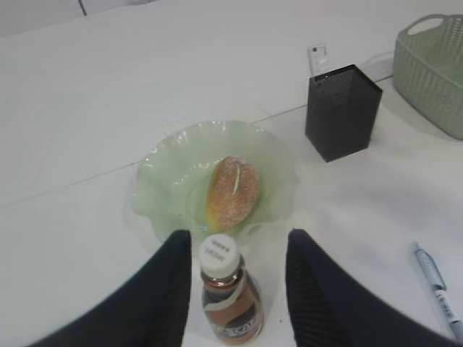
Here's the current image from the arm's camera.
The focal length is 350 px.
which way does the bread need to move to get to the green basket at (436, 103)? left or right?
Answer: right
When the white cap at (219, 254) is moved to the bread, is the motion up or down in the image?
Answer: up
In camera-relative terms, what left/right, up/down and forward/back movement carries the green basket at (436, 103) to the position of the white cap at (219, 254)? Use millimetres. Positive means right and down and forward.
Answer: -310, 159, -252
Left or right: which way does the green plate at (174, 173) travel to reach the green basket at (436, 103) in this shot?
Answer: right
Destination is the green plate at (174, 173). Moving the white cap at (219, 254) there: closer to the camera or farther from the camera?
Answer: farther
